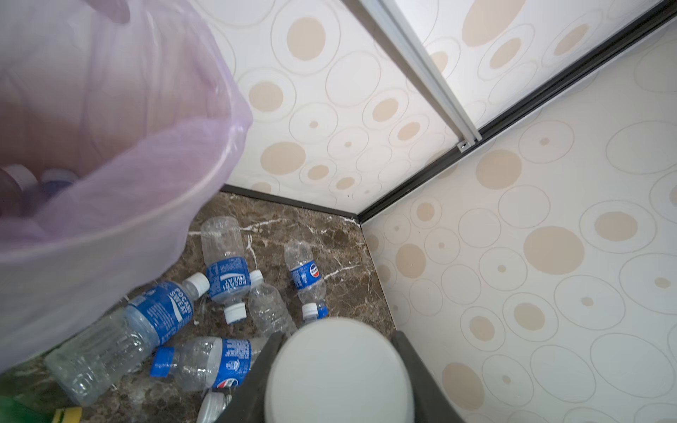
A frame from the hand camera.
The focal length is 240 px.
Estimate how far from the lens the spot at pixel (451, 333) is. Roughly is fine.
It's roughly 0.67 metres from the lens.
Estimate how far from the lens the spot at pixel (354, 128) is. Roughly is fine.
It's roughly 0.54 metres from the lens.
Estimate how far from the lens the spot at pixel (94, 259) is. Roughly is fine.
It's roughly 0.10 metres from the lens.
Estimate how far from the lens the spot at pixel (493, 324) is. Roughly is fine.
It's roughly 0.61 metres from the lens.
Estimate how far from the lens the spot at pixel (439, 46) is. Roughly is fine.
It's roughly 0.42 metres from the lens.
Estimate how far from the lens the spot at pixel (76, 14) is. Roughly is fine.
It's roughly 0.20 metres from the lens.
